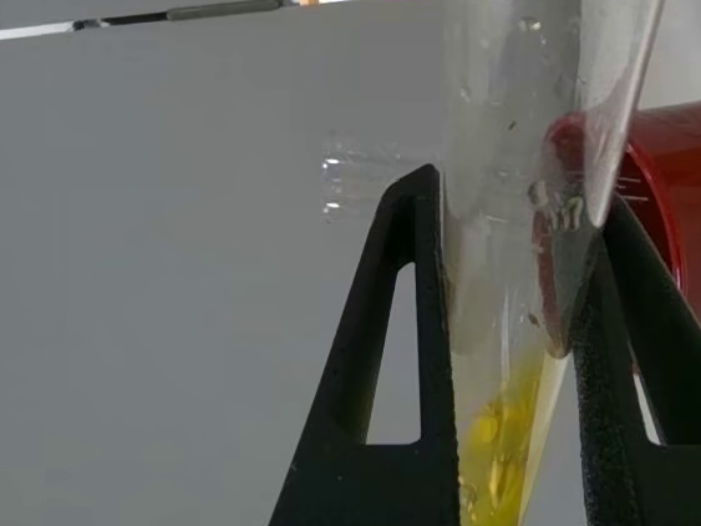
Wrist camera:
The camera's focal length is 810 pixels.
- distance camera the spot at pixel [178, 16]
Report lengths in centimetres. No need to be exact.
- 34 centimetres
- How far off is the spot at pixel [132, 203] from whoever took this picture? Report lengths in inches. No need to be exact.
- 14 inches
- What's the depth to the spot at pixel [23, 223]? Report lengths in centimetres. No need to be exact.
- 35 centimetres
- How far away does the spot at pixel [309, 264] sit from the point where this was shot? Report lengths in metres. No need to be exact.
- 0.38 metres
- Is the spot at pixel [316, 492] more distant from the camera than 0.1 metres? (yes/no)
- no
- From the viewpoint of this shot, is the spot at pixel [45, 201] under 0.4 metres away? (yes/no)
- yes
